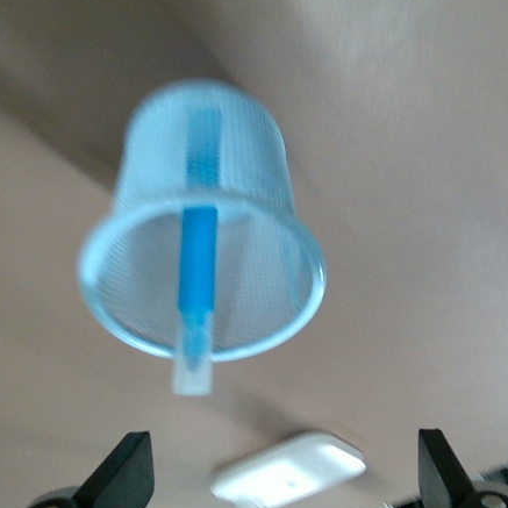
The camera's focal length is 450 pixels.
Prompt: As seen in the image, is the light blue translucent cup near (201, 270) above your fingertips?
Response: Yes

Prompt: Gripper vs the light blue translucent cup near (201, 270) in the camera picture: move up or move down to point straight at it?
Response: Up

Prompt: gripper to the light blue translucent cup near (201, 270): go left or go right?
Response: Left

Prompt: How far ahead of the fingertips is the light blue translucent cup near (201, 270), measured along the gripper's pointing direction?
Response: 29 mm

